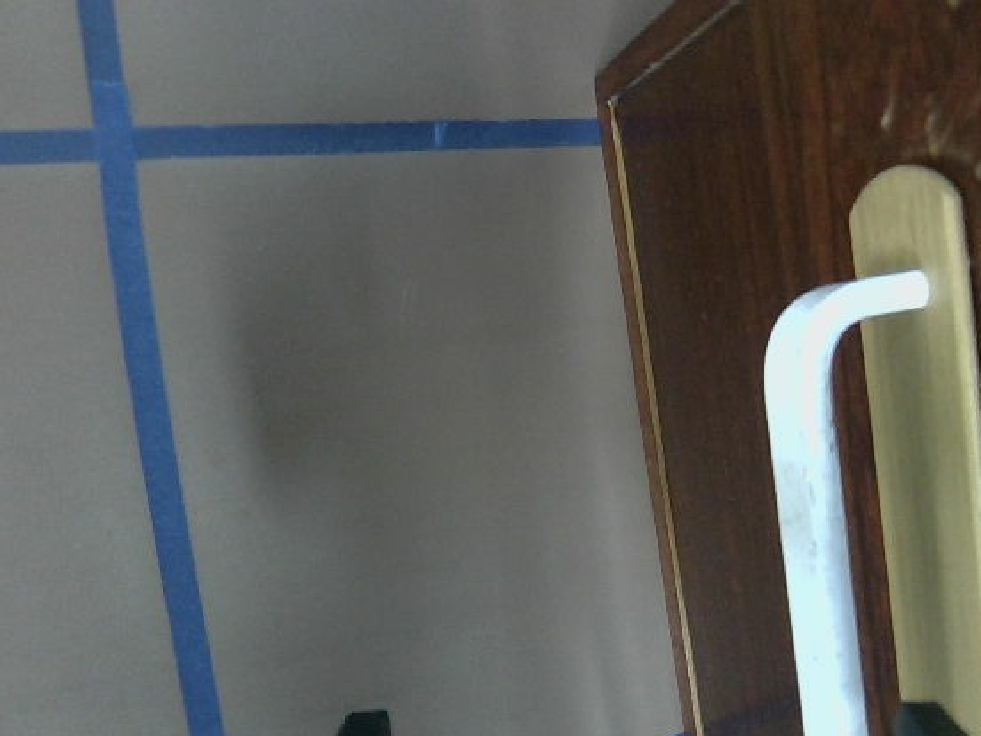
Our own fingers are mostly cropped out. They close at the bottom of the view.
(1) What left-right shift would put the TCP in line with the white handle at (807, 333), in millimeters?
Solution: right 31
